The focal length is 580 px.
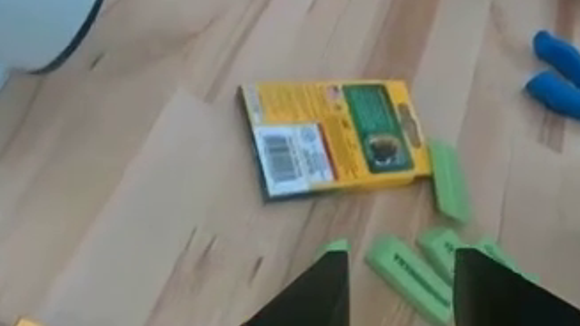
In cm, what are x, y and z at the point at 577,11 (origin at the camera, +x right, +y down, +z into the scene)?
(27.1, -14.3, 51.5)

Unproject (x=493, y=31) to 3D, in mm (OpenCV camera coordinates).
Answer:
(168, -109, 459)

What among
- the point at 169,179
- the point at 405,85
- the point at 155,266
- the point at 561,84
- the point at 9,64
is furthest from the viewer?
the point at 561,84

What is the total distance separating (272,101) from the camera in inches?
13.48

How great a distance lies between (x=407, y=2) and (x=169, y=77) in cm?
20.1

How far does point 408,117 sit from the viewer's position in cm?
37.1

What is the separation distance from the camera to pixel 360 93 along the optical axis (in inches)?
14.46

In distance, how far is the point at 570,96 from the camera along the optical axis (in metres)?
0.429

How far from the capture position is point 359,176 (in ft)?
1.110

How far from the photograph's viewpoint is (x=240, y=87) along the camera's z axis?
0.342 metres

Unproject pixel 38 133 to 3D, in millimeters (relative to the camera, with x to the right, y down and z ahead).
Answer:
(-124, -14, 301)

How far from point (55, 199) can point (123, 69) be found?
0.084 meters

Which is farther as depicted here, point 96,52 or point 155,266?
point 96,52

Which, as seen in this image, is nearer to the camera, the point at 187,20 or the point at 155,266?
the point at 155,266

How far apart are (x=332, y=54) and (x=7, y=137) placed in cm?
20.0

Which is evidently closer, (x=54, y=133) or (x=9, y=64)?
(x=9, y=64)

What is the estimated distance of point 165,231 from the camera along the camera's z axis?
29.8 centimetres

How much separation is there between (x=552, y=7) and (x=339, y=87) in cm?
26.8

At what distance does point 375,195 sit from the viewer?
1.141ft

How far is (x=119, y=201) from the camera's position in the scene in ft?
0.978

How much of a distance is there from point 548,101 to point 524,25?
84mm

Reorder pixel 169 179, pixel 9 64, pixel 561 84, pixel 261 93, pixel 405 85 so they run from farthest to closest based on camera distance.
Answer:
pixel 561 84
pixel 405 85
pixel 261 93
pixel 169 179
pixel 9 64

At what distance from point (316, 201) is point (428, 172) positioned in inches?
3.05
